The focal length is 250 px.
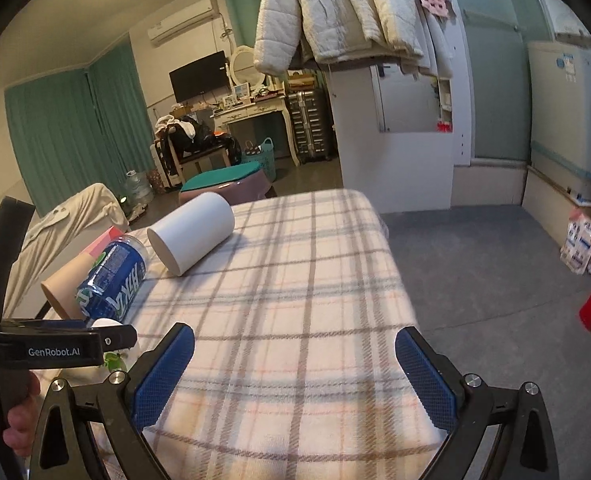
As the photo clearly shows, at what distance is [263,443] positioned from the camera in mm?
111

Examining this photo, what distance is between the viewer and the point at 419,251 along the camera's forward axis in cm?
99.4

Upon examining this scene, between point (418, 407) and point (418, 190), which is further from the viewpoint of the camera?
point (418, 190)

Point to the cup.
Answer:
[111, 357]

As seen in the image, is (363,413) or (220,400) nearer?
(363,413)

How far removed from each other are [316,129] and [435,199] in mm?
1360

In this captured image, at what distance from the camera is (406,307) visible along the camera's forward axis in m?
0.178

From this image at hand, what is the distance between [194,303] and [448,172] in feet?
4.342

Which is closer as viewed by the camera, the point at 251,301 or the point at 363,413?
the point at 363,413

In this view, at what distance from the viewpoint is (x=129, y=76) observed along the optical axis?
7.318ft

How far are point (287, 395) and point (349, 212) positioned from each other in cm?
24.1

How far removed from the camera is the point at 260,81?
2179mm

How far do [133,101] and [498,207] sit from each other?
4.098m

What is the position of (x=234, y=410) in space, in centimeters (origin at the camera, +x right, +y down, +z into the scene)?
(-4.2, 11.4, 13.3)

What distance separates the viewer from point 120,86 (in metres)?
2.314

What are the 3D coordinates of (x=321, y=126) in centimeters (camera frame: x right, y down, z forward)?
(24.1, -105.5, 210.1)

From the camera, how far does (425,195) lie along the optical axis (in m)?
1.192

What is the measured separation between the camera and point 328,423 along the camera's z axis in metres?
0.117
